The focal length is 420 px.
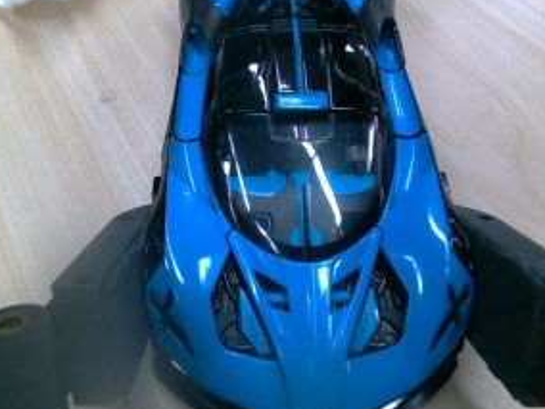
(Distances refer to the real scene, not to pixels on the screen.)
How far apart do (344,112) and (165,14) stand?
0.114 meters

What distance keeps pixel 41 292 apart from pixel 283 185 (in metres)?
0.073

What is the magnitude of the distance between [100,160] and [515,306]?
4.52 inches

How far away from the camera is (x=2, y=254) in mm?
113

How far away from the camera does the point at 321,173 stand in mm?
81

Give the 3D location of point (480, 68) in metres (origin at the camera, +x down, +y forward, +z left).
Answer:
(-0.049, 0.150, -0.074)

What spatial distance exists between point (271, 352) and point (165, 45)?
0.126 m

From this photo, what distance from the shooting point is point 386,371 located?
0.070 m

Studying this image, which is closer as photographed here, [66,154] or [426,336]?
[426,336]

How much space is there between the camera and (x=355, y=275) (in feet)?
0.243

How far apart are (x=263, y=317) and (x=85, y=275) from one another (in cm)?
3.0

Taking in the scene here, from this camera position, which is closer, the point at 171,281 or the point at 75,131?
the point at 171,281

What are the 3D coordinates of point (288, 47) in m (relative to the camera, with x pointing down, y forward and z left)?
(-0.034, 0.090, -0.003)

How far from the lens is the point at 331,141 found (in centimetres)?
8.2

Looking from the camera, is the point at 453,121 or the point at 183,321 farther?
the point at 453,121

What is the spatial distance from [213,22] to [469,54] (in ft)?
0.334

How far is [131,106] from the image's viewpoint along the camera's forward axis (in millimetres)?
140

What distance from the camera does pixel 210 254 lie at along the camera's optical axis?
7.5 cm

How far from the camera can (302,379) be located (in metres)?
0.069

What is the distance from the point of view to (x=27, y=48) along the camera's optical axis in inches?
6.08

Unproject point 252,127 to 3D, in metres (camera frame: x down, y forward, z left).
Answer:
(-0.015, 0.083, 0.004)
